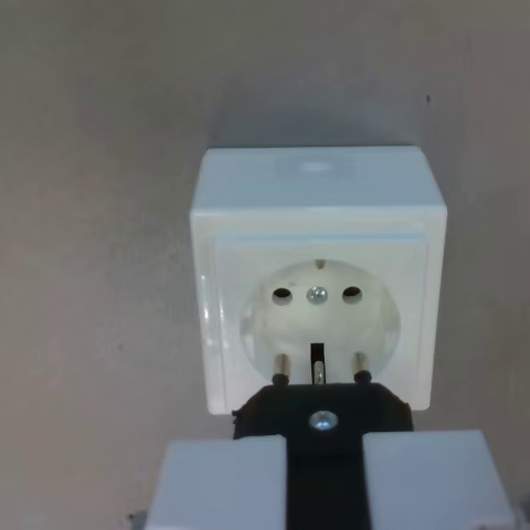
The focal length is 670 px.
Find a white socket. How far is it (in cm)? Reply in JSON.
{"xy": [301, 226], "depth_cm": 15.5}
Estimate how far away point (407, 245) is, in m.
0.157
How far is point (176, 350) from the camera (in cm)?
22.9
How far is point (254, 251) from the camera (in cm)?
15.6
